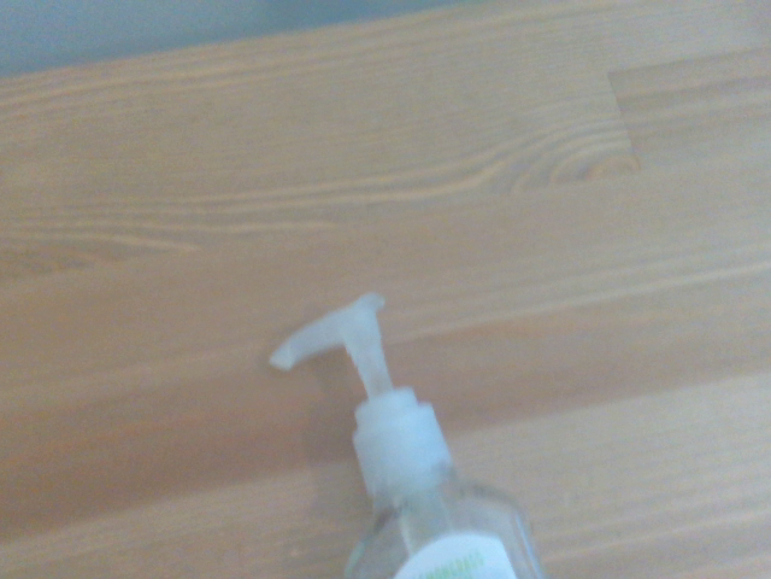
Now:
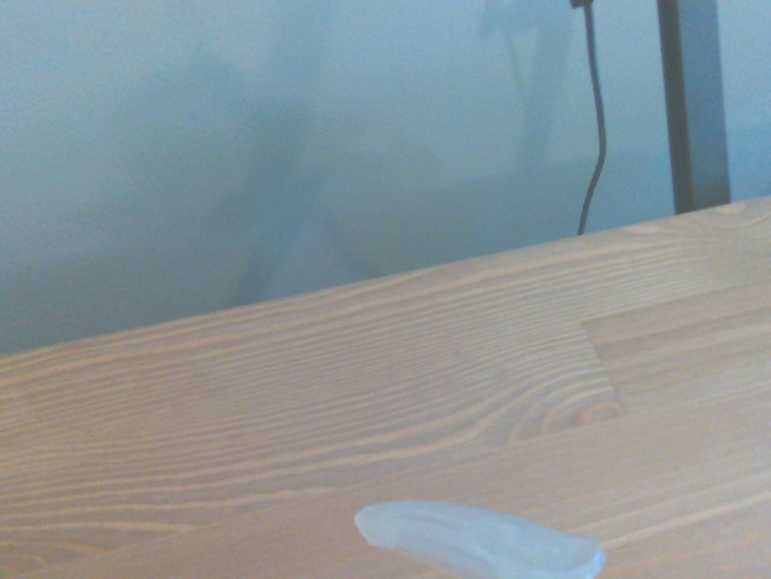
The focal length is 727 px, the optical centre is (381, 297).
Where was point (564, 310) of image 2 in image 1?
[592, 61]
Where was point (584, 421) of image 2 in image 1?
[595, 175]
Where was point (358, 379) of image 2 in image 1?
[365, 120]
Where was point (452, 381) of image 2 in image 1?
[462, 128]
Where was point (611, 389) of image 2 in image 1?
[629, 144]
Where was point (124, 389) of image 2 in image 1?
[133, 115]
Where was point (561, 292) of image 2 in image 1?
[592, 41]
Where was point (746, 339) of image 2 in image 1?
out of view
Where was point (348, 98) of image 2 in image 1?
out of view
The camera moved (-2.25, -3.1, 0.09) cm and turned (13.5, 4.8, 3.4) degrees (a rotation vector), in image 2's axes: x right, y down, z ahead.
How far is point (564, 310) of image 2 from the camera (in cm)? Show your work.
In image 1: (592, 61)
Lens distortion: small
Without the rotation = (592, 61) rotated by (-13.5, -4.8, -3.4) degrees = (511, 233)
Parallax in y = 233 - 310 = -77 px
Pixels from centre = 233 - 297 = -64 px
Depth = (focal length * move down - pixels from centre * move ahead) / parallax = (727 * (-3.1) - (-64) * 0.09) / (-77) = (-2253.7 - (-5.76)) / (-77) = -2247.94 / (-77) = 29.2 cm
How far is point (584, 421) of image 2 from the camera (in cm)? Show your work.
In image 1: (595, 175)
Lens distortion: small
Without the rotation = (595, 175) rotated by (-13.5, -4.8, -3.4) degrees = (525, 338)
Parallax in y = 338 - 421 = -83 px
Pixels from centre = 338 - 297 = 41 px
Depth = (focal length * move down - pixels from centre * move ahead) / parallax = (727 * (-3.1) - 41 * 0.09) / (-83) = (-2253.7 - 3.69) / (-83) = -2257.39 / (-83) = 27.2 cm
